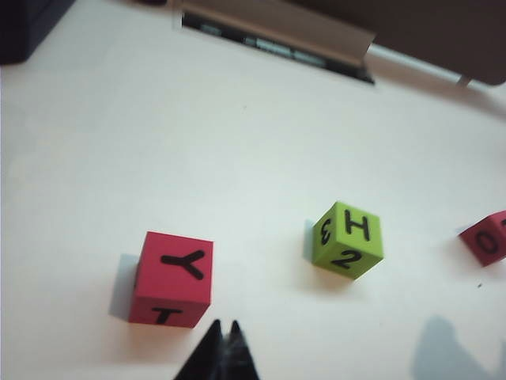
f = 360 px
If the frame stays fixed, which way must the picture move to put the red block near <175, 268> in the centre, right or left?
right

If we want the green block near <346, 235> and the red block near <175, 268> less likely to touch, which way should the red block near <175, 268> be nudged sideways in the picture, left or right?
left

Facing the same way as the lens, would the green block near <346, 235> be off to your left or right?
right

